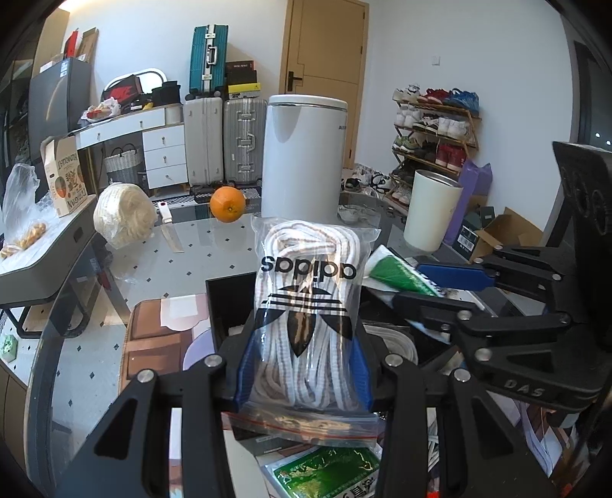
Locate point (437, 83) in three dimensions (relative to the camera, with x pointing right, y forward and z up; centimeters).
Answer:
(105.9, 127.8, 136.7)

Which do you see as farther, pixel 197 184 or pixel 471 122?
pixel 197 184

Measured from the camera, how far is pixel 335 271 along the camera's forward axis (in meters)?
0.109

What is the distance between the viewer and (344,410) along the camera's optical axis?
0.087 m

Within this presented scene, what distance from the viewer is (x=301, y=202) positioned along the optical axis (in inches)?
14.89

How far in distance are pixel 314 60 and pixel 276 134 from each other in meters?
2.289

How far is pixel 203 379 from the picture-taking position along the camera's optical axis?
6.6 centimetres

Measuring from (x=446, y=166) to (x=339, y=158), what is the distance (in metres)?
1.321

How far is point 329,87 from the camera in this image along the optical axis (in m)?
2.001

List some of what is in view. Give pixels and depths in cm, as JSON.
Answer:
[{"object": "open black box", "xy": [226, 302], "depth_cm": 17.1}, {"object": "white cylindrical bin", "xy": [301, 153], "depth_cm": 33.0}]

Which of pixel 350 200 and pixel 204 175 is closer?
pixel 350 200

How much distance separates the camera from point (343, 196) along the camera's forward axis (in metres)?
0.567

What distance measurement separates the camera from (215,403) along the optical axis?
0.198 ft

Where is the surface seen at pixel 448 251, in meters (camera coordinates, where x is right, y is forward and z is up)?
(0.272, 0.386, 0.005)

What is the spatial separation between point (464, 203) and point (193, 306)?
4.889ft

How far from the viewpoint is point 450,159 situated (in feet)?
4.042

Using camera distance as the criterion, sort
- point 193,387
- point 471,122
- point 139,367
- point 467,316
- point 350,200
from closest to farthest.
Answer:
point 193,387, point 467,316, point 139,367, point 350,200, point 471,122

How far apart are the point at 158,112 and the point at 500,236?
7.976 ft
